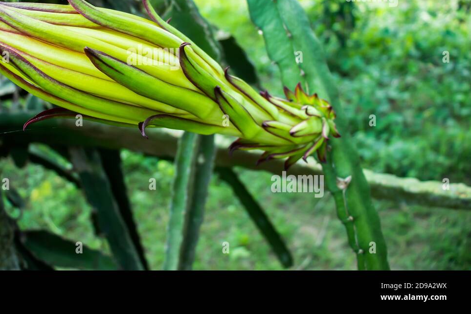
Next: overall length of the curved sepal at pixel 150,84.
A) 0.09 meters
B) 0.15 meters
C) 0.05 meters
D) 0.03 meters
A
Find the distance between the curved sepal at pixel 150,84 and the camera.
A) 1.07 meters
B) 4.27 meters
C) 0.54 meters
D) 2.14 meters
C
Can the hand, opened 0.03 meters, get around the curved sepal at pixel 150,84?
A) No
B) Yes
B
